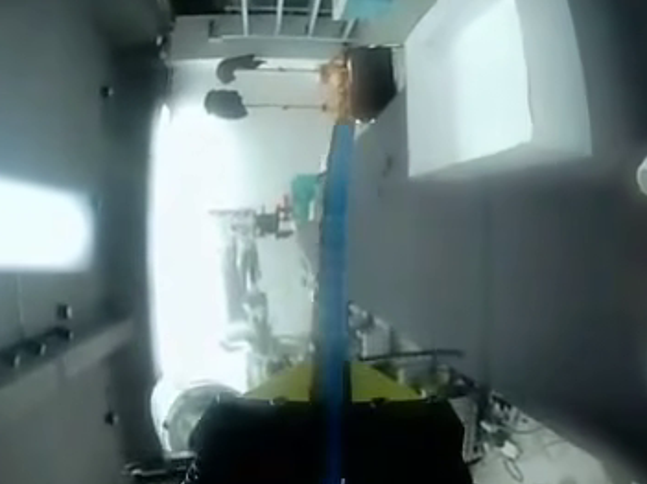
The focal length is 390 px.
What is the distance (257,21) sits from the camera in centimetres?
436.3

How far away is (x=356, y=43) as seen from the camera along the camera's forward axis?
14.222ft

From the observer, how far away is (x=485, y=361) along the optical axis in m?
0.623

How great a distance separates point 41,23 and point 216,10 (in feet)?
8.923

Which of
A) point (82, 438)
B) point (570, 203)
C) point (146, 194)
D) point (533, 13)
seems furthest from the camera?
point (146, 194)

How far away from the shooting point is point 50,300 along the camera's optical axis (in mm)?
3108

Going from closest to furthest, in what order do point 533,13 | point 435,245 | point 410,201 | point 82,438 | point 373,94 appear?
point 533,13, point 435,245, point 410,201, point 373,94, point 82,438

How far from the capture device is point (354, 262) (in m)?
1.632

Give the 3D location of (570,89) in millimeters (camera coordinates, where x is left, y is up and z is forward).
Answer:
(-285, 173, 358)

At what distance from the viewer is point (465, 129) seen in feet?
1.710

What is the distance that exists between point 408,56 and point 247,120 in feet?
13.524

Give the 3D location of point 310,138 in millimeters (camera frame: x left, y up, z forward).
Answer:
(160, 1238, 4571)

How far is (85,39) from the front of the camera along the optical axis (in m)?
3.046

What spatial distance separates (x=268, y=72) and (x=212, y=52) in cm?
80.3

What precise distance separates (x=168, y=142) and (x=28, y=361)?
3.034 m

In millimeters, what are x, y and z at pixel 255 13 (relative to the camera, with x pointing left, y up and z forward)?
(898, 2895, 4301)

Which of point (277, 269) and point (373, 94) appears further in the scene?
point (277, 269)

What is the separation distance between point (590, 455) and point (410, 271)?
692 millimetres

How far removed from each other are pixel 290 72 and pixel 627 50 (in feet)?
15.502

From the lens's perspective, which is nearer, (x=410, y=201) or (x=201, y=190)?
(x=410, y=201)

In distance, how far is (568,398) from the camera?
15.91 inches

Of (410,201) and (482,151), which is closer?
(482,151)

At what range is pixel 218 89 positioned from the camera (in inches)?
175.20
